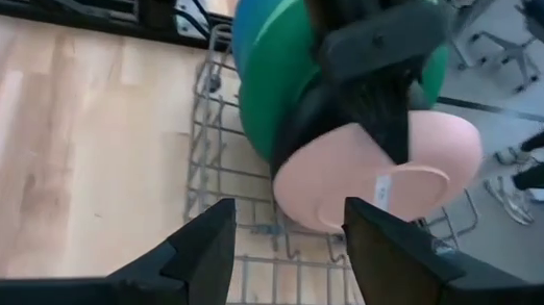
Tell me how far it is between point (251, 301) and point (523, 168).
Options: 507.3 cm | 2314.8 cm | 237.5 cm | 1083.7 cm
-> 237.5 cm
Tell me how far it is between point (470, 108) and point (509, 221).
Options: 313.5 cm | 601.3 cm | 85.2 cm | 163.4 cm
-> 85.2 cm
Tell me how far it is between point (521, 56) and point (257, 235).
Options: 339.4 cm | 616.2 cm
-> 339.4 cm
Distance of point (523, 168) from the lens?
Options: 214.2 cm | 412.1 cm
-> 214.2 cm
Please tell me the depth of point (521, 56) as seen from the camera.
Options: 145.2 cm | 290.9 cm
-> 290.9 cm
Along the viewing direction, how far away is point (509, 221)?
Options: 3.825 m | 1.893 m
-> 1.893 m
